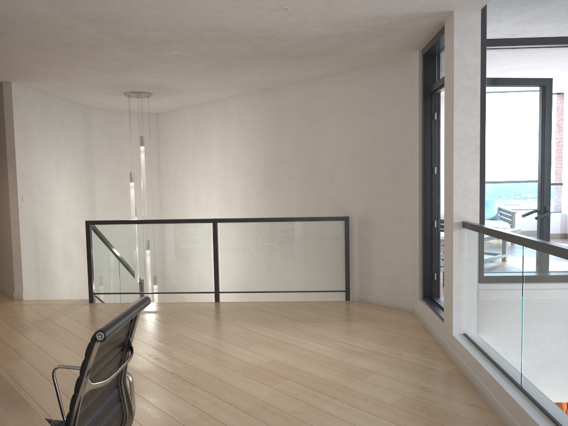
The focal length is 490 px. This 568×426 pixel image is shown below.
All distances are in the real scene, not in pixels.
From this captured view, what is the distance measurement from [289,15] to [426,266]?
275 cm

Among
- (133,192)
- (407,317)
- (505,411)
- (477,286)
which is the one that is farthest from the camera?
(133,192)

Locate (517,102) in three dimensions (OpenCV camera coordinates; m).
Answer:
(1.85, -0.88, 3.91)

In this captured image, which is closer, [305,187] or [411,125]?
[411,125]

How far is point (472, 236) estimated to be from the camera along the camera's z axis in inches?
144

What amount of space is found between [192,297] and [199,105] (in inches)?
129

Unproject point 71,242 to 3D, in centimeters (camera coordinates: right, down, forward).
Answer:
(-323, 45, 747)

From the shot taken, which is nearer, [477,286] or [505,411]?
[505,411]

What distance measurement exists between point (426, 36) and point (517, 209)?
172cm

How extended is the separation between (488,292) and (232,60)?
3.37 m

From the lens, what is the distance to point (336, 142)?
5.94 metres

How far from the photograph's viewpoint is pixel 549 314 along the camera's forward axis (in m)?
2.53

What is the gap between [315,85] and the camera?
6.13 metres

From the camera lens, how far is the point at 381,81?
541cm

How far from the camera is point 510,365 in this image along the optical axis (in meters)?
3.02

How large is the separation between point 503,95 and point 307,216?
9.92ft

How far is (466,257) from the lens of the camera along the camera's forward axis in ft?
12.5

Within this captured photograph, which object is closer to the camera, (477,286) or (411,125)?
(477,286)

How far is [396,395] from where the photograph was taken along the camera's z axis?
328 cm

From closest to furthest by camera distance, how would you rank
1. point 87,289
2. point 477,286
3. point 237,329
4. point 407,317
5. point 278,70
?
point 477,286, point 237,329, point 407,317, point 278,70, point 87,289

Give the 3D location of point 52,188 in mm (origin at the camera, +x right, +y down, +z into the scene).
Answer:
(-3266, -348, 6938)

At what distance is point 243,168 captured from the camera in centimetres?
729

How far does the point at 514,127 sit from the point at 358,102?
208cm
